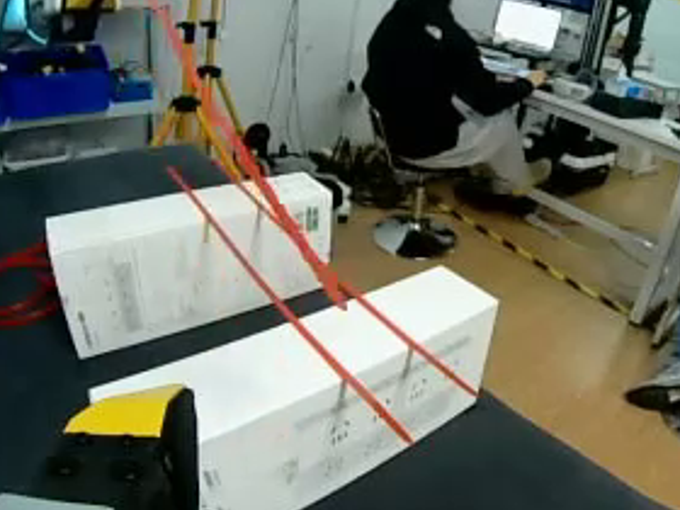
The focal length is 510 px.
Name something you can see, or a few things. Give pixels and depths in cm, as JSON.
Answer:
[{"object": "boxes", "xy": [302, 409], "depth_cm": 27.7}]

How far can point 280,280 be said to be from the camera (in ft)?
1.700

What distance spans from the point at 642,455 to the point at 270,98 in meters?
2.445

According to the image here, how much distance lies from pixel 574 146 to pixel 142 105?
2510 millimetres

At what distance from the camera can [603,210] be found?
2815mm

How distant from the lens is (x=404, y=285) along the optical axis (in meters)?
0.373

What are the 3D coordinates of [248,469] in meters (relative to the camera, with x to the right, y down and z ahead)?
(-0.058, 0.121, 0.272)

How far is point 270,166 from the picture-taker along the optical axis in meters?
2.232

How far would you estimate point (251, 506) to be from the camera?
28.8cm

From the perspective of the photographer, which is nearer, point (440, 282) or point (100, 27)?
point (440, 282)

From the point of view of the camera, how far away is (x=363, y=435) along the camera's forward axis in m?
0.327

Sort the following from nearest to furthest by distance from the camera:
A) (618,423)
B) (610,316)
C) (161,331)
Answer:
(161,331), (618,423), (610,316)

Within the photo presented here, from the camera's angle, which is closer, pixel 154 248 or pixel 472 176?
pixel 154 248

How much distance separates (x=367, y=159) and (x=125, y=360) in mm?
2614

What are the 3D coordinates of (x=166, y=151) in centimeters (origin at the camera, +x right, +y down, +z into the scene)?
(-31.5, -16.7, 86.2)

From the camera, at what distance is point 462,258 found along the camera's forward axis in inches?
85.51

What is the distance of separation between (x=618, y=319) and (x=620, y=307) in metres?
0.093

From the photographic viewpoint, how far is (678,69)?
444.9 centimetres
